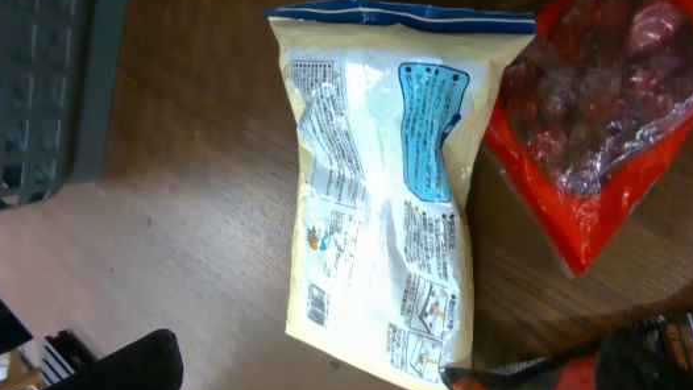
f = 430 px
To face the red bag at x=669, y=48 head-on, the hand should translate 99 millimeters right and 57 millimeters up.
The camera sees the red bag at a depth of 148 millimeters.
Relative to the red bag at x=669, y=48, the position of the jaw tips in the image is lower.
